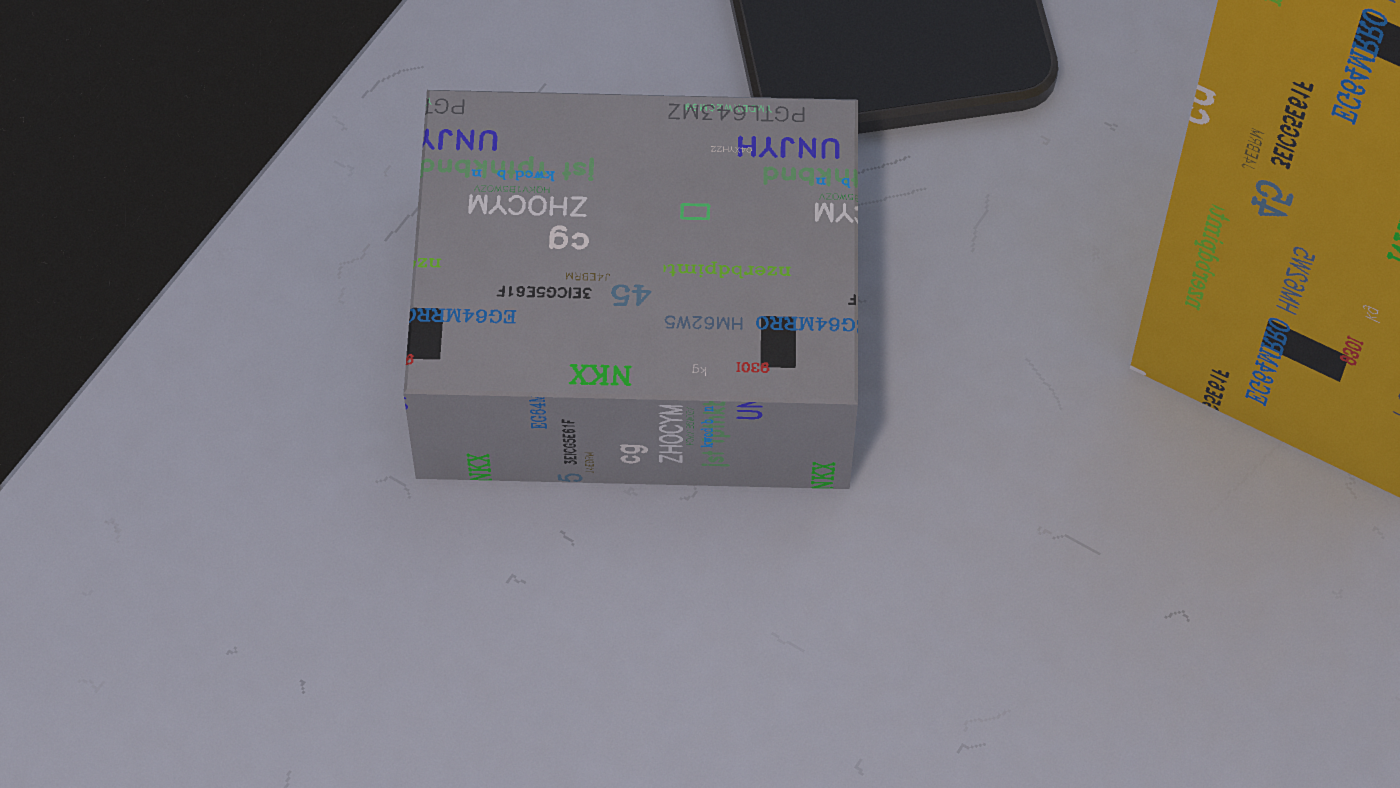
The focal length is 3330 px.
Operator: Please determine how far apart the box at (635, 290) and the spot at (744, 332) are.
Robot: 2.7 centimeters
Operator: Camera distance of the spot at (508, 110)?
Robot: 78.6 centimeters
Operator: How long would a straight line from the spot at (641, 448) to the spot at (508, 110) be?
Robot: 8.7 centimeters
Operator: I want to know how far the spot at (944, 337) is from the camera.
Robot: 80.6 centimeters
Operator: Distance from the spot at (417, 432) to the spot at (1126, 204)?
Robot: 18.9 centimeters
Operator: Compare the depth of the spot at (1381, 51) and the box at (635, 290); which is closer to the camera?
Robot: the spot at (1381, 51)
